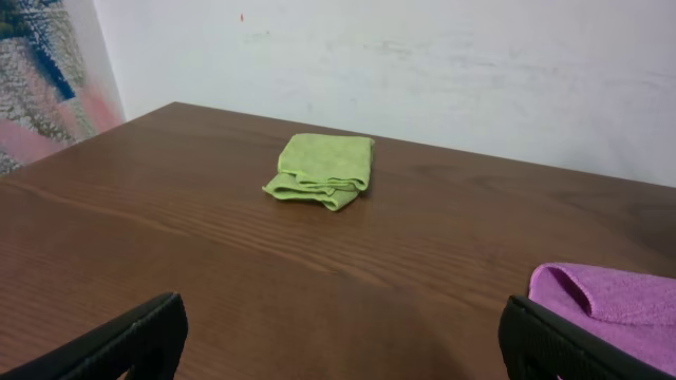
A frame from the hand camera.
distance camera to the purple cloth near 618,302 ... 0.310 metres
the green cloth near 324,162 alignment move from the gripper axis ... 0.021 metres to the left, then 0.092 metres down
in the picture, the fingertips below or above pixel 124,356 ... Above
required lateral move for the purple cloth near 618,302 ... Right
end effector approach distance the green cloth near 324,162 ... 0.349 metres
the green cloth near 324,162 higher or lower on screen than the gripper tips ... Higher
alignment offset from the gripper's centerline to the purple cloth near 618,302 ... 0.254 metres to the right, then 0.156 metres down
